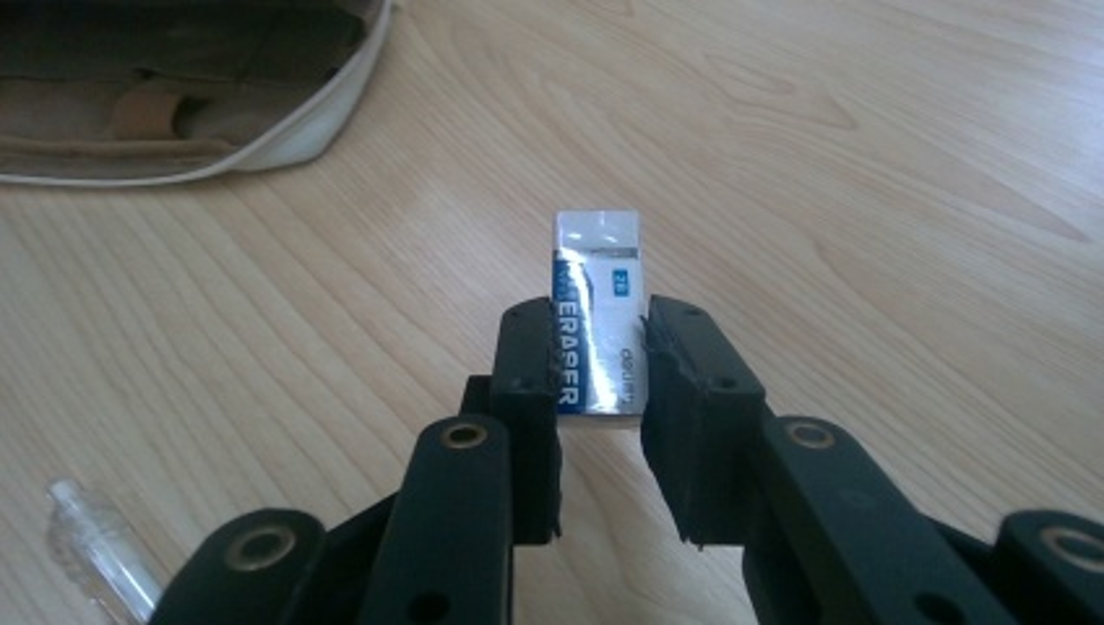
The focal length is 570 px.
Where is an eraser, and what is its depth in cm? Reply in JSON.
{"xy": [600, 313], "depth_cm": 9.6}
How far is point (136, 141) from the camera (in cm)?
20.3
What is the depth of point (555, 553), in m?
0.14
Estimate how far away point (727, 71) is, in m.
0.21
